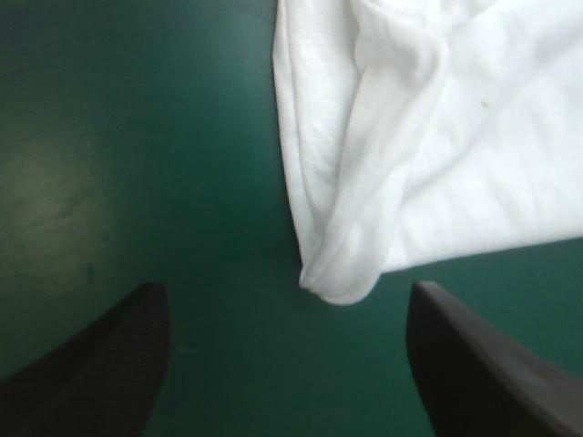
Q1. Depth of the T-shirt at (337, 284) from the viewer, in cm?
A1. Around 16.8 cm.

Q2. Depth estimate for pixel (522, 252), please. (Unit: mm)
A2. Around 193 mm.

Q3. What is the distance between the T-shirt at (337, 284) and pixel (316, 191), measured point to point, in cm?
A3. Around 3.7 cm.

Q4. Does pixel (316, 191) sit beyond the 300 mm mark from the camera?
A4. No.

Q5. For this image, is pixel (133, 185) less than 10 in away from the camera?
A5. Yes.

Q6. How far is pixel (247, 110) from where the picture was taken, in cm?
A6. Around 17.6 cm.

